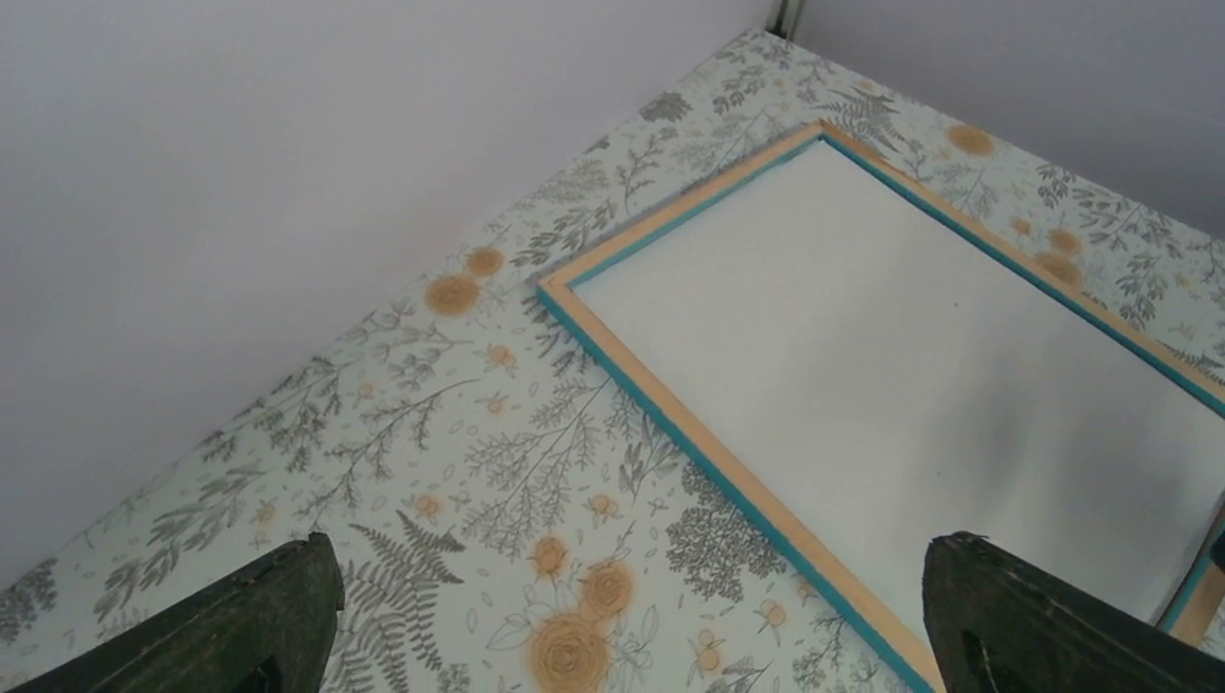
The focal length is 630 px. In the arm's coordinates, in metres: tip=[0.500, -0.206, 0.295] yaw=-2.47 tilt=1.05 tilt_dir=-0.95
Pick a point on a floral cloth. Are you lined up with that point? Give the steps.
Floral cloth: pixel (559, 569)
Going straight down, the gripper lands: below the picture
Error right in the picture ≈ -0.017 m
Error up in the picture ≈ 0.078 m
Picture right, in the arm's axes = (cos(yaw), sin(yaw)) = (cos(-2.47), sin(-2.47)) = (-0.783, -0.622)
Picture up, in the arm's axes = (-sin(yaw), cos(yaw)) = (0.622, -0.783)
Move = error right · picture right + error up · picture up = -0.017 · (-0.783, -0.622) + 0.078 · (0.622, -0.783) = (0.062, -0.051) m
New position = tip + move = (0.500, -0.206) + (0.062, -0.051) = (0.562, -0.257) m
Length of the move = √(0.062² + (-0.051)²) = 0.080 m
Lined up (within 0.02 m)? 0.080 ≥ 0.02, so no
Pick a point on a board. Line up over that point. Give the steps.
Board: pixel (899, 389)
Going straight down, the gripper lands: below the picture
Error right in the picture ≈ 0.222 m
Error up in the picture ≈ 0.209 m
Picture right, in the arm's axes = (cos(yaw), sin(yaw)) = (cos(-2.47), sin(-2.47)) = (-0.783, -0.622)
Picture up, in the arm's axes = (-sin(yaw), cos(yaw)) = (0.622, -0.783)
Move = error right · picture right + error up · picture up = 0.222 · (-0.783, -0.622) + 0.209 · (0.622, -0.783) = (-0.044, -0.302) m
New position = tip + move = (0.500, -0.206) + (-0.044, -0.302) = (0.456, -0.508) m
Length of the move = √((-0.044)² + (-0.302)²) = 0.305 m
Lined up before moving (within 0.02 m)? 0.305 ≥ 0.02, so no
